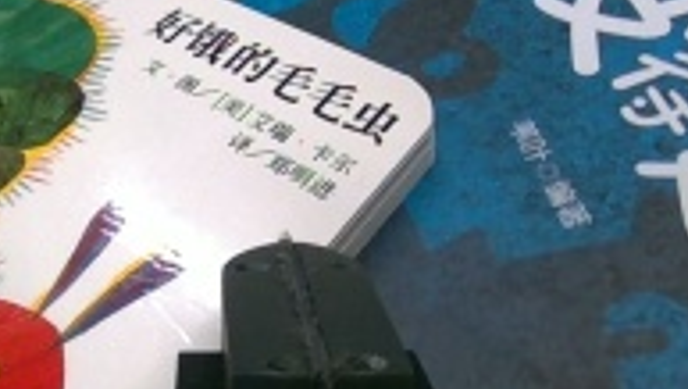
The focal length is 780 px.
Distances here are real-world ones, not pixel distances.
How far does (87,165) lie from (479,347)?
0.062 metres

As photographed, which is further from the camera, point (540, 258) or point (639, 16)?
point (639, 16)

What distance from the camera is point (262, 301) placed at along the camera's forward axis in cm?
8.1

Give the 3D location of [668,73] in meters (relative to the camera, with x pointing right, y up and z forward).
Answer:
(0.053, 0.020, 0.140)

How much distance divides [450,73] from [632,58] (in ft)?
0.098

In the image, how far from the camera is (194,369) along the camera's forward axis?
7.9 cm

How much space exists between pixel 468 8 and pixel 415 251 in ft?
0.188

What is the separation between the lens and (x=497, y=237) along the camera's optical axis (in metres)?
0.123

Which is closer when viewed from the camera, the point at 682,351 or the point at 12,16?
the point at 682,351

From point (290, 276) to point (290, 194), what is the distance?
17 mm

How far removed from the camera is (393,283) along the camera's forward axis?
0.117m

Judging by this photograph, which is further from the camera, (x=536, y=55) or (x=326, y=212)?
(x=536, y=55)

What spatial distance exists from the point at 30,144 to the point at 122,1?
0.041 meters

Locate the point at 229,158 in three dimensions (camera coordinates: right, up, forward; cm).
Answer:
(-1.6, 0.5, 10.7)

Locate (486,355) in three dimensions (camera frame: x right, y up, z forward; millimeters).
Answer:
(20, -23, 111)

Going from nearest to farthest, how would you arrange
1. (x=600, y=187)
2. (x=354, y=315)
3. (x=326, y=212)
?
(x=354, y=315)
(x=326, y=212)
(x=600, y=187)

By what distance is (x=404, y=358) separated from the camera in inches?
2.89

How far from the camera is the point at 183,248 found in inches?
3.84

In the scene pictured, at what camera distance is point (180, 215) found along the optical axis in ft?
0.330

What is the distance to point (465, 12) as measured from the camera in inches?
6.10

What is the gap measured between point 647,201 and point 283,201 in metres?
0.058

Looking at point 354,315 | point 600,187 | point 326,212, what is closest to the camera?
point 354,315

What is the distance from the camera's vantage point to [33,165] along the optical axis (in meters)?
0.112
